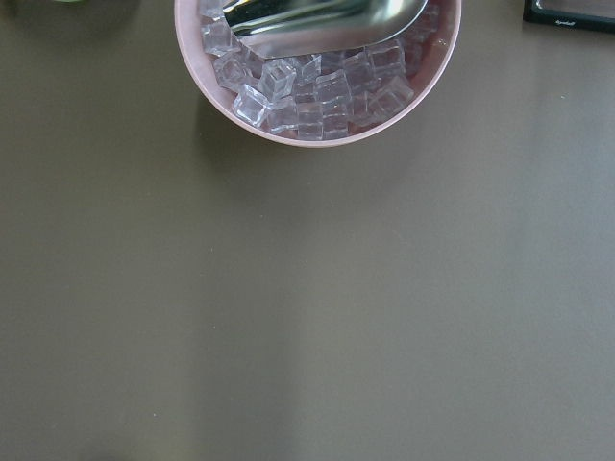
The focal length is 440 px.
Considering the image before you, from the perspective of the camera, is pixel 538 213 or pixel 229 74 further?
pixel 538 213

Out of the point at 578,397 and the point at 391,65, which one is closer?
the point at 391,65

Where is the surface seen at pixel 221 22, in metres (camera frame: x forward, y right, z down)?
(0.335, -0.066, -0.156)

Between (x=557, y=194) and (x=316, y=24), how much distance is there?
249 millimetres

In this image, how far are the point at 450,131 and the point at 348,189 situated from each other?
10.3 centimetres

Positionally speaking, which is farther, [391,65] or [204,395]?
[204,395]

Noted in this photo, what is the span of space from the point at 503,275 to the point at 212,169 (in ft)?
0.888

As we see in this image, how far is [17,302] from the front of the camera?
40.4cm

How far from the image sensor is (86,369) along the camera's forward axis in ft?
1.307

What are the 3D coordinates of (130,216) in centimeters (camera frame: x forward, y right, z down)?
(40.2, -16.1, -1.1)

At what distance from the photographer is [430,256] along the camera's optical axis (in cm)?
38.6

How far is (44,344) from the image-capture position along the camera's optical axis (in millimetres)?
401

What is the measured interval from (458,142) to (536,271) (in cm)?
12.9

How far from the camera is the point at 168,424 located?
392 mm

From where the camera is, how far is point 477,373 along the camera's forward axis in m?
0.380

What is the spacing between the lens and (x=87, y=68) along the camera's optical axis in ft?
1.346

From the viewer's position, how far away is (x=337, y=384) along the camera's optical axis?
38.6 cm

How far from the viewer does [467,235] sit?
38.5 centimetres

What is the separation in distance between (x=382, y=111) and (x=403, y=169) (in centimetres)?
8.3

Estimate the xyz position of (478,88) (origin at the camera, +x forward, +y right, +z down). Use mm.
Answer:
(390, 149, -123)

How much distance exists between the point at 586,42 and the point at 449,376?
0.314 metres
